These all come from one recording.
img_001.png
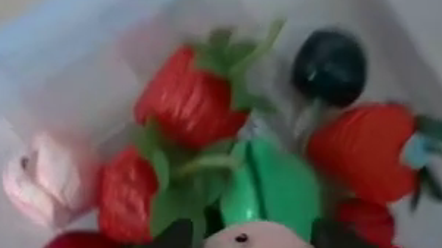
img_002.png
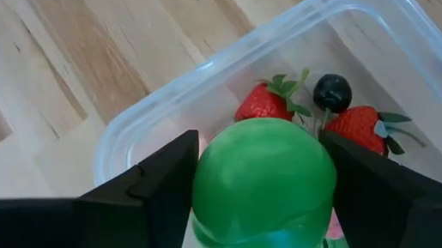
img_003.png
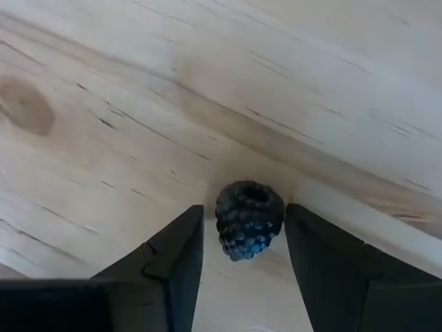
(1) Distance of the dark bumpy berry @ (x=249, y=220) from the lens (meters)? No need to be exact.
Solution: The depth is 0.10 metres.
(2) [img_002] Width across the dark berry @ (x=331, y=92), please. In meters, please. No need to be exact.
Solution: Close to 0.02 metres.
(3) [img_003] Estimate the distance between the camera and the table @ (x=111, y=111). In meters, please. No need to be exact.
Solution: I'd estimate 0.10 metres.
